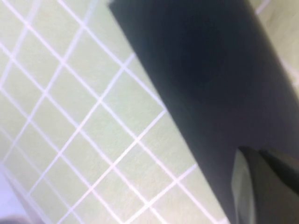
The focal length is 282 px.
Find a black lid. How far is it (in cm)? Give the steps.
Location: (210, 88)
Edges: (170, 113), (275, 54)
Apparent size = sqrt((275 - 170)^2 + (113 - 54)^2) = 120 px
Physical size: about 8.3 cm
Depth = focal length * physical size / apparent size = 282 * 8.3 / 120 = 19.5 cm
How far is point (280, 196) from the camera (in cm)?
7.3
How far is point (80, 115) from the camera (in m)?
0.260
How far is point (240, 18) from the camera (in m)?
0.180
